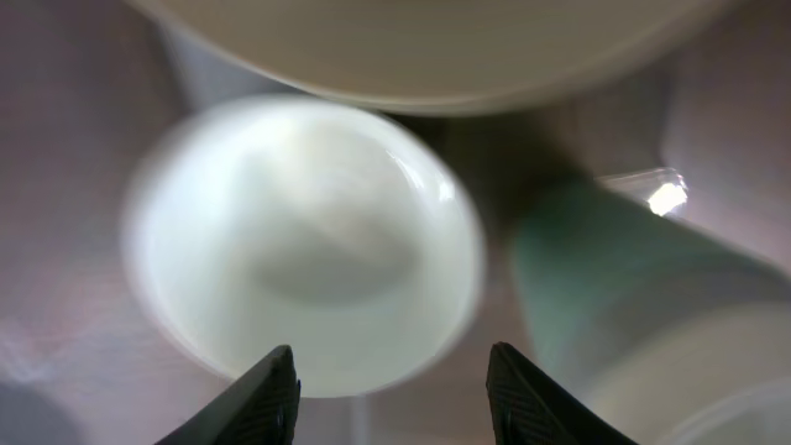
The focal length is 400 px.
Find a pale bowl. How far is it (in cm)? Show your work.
Pixel: (304, 241)
Endpoints: (127, 200), (481, 291)
Size in pixels = sqrt((481 - 127)^2 + (291 - 200)^2) = 366 px
Real size ≈ 18.5 cm
Depth = focal length * real size / size in pixels = 400 * 18.5 / 366 = 20.2 cm
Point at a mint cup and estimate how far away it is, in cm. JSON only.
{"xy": [618, 297], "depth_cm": 10.4}
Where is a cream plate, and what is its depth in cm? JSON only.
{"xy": [433, 43], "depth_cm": 16.3}
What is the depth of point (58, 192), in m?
0.188
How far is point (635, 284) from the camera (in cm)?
10.4
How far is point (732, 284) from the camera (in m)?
0.090
